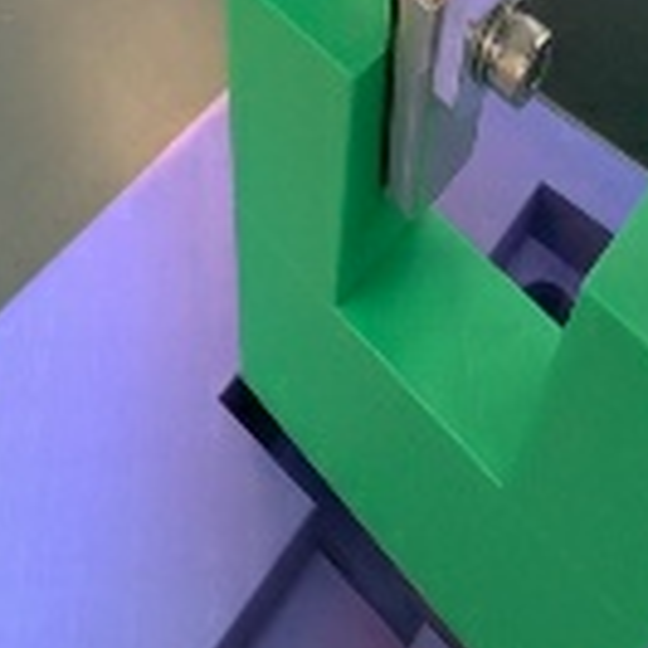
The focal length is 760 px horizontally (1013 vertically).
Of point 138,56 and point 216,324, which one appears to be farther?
point 138,56

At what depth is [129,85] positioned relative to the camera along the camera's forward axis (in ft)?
1.099

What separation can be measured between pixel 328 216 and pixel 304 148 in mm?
11

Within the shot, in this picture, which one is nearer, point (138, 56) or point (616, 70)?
point (616, 70)

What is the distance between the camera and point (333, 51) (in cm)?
12.0

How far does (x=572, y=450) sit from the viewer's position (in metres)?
0.119

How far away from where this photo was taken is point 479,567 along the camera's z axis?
0.157 m

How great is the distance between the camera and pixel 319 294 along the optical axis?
0.156 m

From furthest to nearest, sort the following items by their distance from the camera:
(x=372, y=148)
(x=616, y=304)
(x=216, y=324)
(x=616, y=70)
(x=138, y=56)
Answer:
(x=138, y=56) → (x=616, y=70) → (x=216, y=324) → (x=372, y=148) → (x=616, y=304)

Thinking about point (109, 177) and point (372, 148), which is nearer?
point (372, 148)

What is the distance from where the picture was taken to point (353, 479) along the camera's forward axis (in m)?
0.183

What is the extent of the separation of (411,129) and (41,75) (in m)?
0.262

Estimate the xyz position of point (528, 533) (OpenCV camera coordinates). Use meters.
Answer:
(0.037, 0.028, 0.138)

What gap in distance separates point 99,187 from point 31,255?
0.035 metres

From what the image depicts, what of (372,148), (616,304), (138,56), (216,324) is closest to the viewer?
(616,304)

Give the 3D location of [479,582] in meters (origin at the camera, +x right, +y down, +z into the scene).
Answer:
(0.032, 0.040, 0.159)

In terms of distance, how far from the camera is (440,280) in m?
0.159

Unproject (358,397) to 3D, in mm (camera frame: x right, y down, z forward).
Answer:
(7, 11, 163)

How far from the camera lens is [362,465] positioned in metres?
0.176

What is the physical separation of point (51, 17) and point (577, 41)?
9.54 inches

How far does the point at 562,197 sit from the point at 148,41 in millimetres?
203

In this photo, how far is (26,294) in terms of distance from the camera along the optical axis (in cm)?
21.9

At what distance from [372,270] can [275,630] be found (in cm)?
8.2
